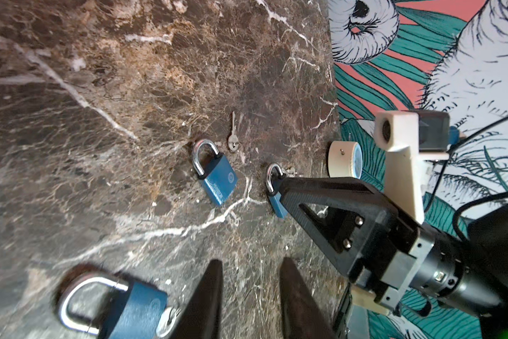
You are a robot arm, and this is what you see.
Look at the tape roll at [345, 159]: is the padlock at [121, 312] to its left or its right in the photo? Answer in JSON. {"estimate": "left"}
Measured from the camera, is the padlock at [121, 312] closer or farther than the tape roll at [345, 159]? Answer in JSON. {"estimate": "closer"}
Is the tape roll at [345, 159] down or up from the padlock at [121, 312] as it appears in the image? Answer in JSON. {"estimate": "up"}
